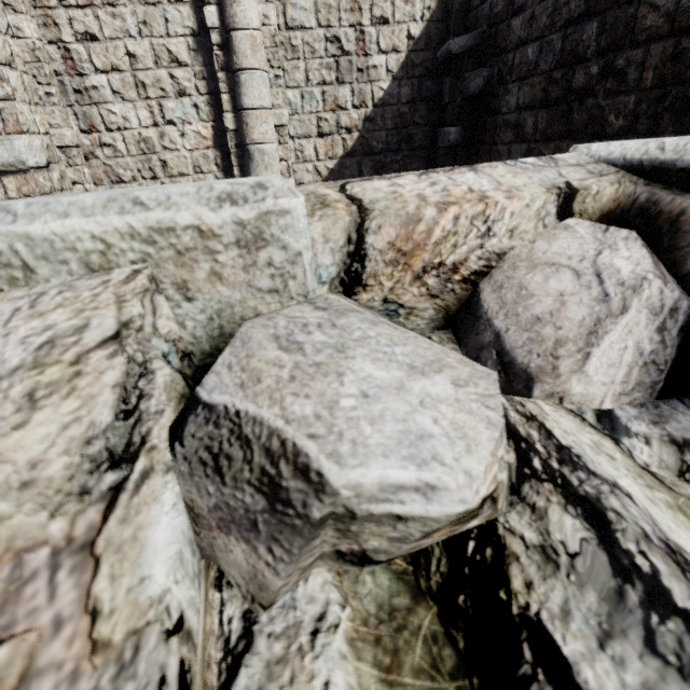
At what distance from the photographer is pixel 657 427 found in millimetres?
507

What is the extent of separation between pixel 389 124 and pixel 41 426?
31.4ft

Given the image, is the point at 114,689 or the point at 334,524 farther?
the point at 334,524

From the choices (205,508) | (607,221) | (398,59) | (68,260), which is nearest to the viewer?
(205,508)

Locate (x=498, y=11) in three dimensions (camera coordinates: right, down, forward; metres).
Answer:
(2.81, -6.11, 6.32)

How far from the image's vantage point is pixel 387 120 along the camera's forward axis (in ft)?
26.7

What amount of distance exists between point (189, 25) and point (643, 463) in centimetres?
949

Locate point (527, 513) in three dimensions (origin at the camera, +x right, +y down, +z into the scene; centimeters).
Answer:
(23, 21, 43)

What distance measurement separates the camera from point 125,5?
20.8ft

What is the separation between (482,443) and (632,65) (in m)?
6.31

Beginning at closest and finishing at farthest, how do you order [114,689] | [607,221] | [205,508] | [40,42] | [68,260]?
1. [114,689]
2. [205,508]
3. [68,260]
4. [607,221]
5. [40,42]

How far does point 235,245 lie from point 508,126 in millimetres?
7852

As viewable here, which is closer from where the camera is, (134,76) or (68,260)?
(68,260)

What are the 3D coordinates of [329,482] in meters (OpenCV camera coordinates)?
(-0.01, 0.12, 0.31)

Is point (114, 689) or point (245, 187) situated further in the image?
point (245, 187)

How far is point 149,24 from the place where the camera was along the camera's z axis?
653cm

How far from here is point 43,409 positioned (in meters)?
0.34

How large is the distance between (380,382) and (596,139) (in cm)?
638

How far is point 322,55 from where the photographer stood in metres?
7.32

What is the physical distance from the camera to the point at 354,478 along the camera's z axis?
0.30 metres

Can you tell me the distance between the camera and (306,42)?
7168mm

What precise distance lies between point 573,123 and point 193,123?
7147 millimetres

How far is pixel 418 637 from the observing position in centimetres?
34
